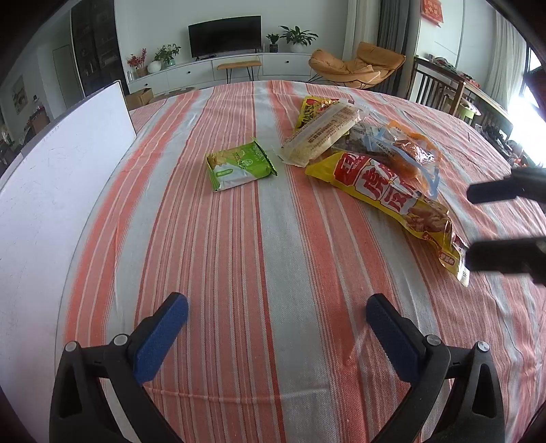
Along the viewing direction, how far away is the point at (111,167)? 0.190 m.
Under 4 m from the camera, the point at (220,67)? Yep.
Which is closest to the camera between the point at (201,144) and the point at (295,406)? The point at (295,406).
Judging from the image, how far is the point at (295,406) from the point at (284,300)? 0.059 m.
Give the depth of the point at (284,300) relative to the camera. 0.111 m.
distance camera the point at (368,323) 0.101 m.
